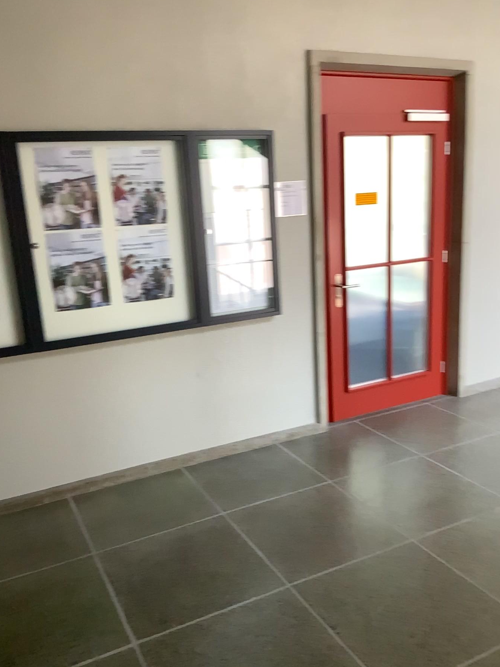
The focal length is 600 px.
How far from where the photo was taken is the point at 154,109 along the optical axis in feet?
10.8

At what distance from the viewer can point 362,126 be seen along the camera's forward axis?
399 centimetres

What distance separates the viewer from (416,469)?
11.6ft

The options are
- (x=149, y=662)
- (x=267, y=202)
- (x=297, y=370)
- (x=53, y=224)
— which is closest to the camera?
(x=149, y=662)

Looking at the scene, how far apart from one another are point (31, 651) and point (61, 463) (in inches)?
51.2

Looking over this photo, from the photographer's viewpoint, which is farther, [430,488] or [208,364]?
[208,364]

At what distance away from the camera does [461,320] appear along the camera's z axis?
4632mm

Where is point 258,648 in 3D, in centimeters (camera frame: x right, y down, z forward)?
(3, 115, 219)

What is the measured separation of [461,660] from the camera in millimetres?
2096

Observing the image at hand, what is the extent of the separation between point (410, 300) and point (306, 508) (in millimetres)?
1970

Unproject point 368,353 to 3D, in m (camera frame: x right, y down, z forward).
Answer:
(0.87, 0.15, 4.37)

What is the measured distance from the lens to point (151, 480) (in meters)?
3.55

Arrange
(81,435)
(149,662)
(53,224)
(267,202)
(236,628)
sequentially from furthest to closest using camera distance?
(267,202) → (81,435) → (53,224) → (236,628) → (149,662)

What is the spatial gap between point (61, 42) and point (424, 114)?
8.10 ft

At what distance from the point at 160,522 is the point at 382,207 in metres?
2.56

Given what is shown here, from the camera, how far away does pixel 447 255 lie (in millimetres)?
4497

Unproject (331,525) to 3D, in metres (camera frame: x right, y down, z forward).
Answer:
(0.41, 0.96, 2.99)

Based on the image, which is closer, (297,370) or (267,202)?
(267,202)

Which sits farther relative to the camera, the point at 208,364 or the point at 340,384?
the point at 340,384

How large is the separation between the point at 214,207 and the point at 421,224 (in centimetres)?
169

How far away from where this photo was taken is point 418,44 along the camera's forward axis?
397 centimetres

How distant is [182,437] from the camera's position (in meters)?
3.75

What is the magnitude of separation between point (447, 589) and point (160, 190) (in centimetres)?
247
